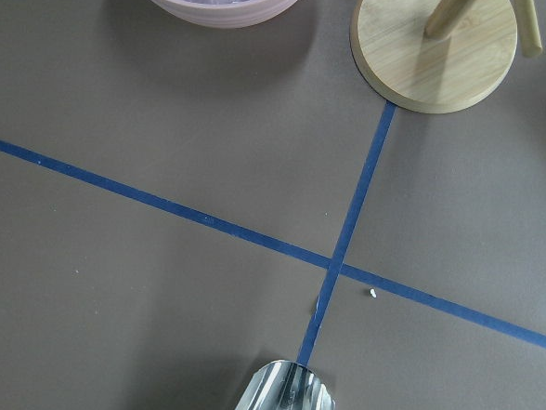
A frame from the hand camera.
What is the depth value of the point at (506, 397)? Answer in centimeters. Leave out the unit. 36.8
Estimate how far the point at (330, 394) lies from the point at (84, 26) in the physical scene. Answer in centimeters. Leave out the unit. 40.7
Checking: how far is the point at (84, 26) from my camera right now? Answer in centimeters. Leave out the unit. 40.8
